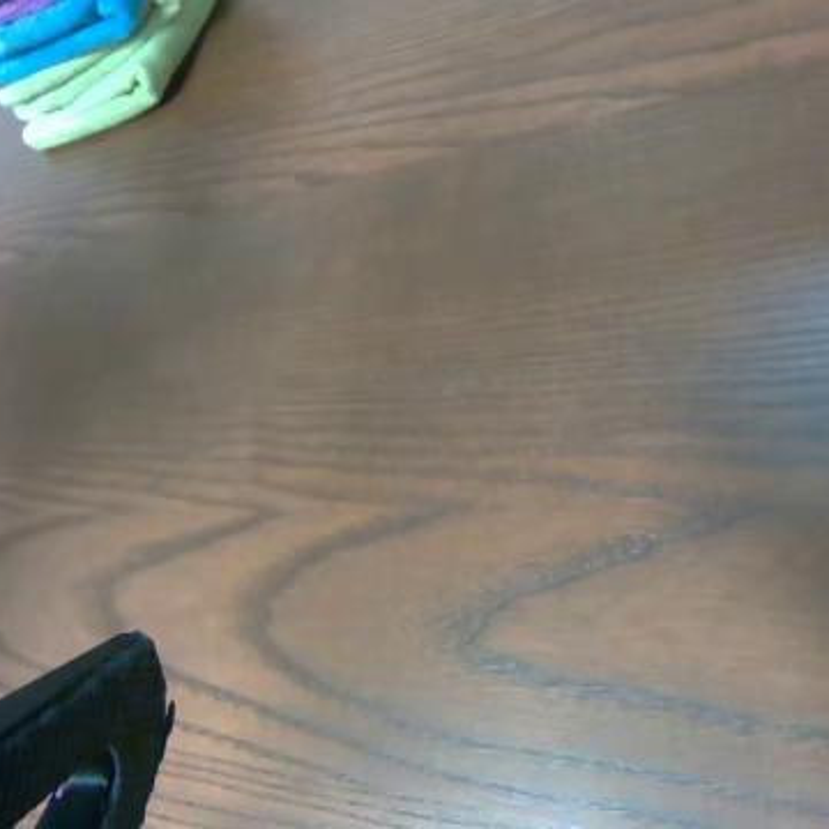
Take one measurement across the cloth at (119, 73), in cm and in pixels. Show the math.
True span ≈ 4.5 cm
Edge pixels: (105, 49), (140, 111)
Span in pixels = √((140 - 105)² + (111 - 49)²) = 71 px
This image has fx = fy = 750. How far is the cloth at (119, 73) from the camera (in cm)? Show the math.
Depth = focal length × true span / span in pixels = 750 × 4.5 / 71 = 47.5 cm
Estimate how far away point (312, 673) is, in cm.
27.8
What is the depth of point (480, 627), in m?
0.26
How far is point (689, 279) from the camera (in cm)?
27.6
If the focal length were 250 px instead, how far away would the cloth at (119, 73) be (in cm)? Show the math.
Depth = focal length × true span / span in pixels = 250 × 4.5 / 71 = 15.8 cm
